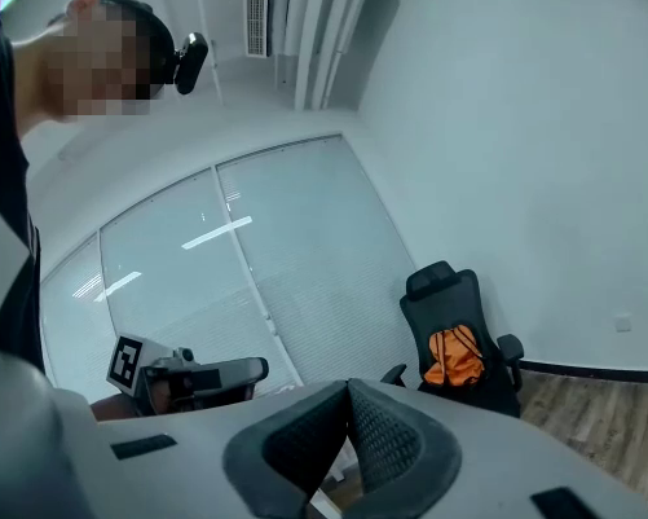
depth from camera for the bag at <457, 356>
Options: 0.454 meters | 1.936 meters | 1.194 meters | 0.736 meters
0.736 meters
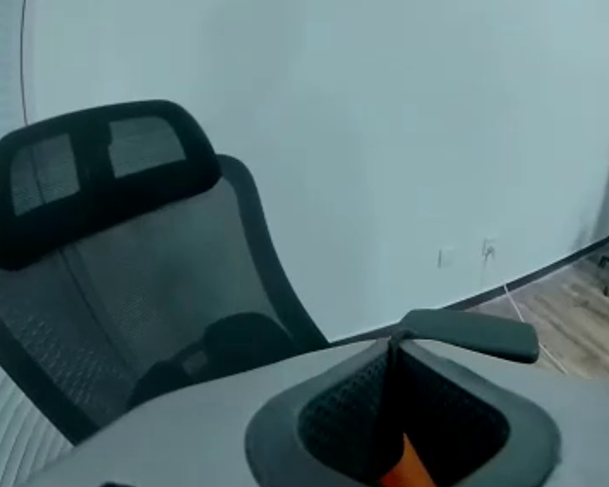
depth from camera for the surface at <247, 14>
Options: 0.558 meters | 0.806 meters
0.558 meters
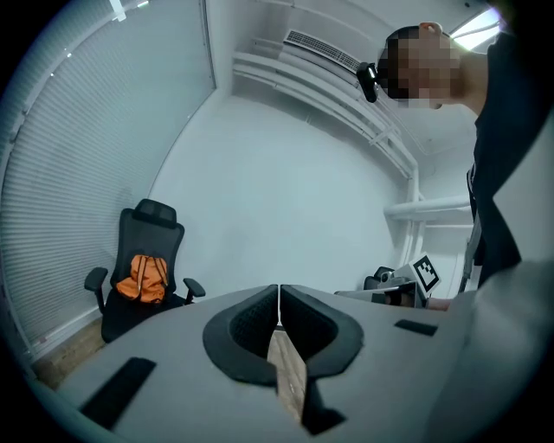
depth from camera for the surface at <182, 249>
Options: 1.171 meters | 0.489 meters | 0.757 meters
1.171 meters
